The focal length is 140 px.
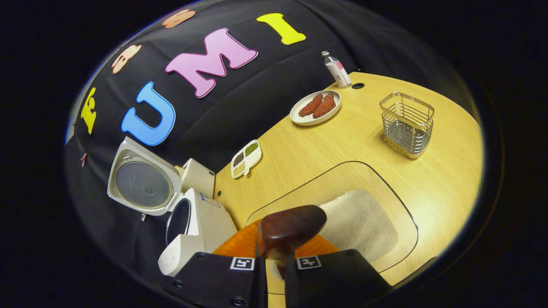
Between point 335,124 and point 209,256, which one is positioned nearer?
point 209,256

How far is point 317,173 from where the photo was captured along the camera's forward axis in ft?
1.08

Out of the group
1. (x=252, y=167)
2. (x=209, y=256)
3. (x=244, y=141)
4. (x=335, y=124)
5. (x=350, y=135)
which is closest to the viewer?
(x=209, y=256)

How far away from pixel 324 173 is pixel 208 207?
0.29 m

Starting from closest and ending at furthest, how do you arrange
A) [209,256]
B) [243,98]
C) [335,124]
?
[209,256]
[335,124]
[243,98]

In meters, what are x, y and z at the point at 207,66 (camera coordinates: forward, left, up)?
(0.469, 0.300, 0.459)

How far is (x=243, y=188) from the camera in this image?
47.2 cm

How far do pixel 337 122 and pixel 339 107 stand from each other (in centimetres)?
6.9

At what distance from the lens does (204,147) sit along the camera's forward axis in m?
0.67

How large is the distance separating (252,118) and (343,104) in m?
0.42

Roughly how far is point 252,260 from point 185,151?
2.429ft

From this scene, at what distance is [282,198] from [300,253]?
0.27m

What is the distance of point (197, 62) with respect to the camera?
440 millimetres

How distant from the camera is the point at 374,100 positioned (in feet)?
1.12

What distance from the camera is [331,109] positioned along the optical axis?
439 millimetres

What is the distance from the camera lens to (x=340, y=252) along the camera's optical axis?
6.3 centimetres

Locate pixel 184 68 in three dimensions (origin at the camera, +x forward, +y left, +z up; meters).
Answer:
(0.433, 0.417, 0.460)

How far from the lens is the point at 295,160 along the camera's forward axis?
407 mm

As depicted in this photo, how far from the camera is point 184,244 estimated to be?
0.14 meters

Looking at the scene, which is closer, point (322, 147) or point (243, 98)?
point (322, 147)

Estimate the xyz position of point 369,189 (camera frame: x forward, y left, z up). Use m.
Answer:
(0.215, -0.181, -0.074)

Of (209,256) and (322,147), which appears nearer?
(209,256)

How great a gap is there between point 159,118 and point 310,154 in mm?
715
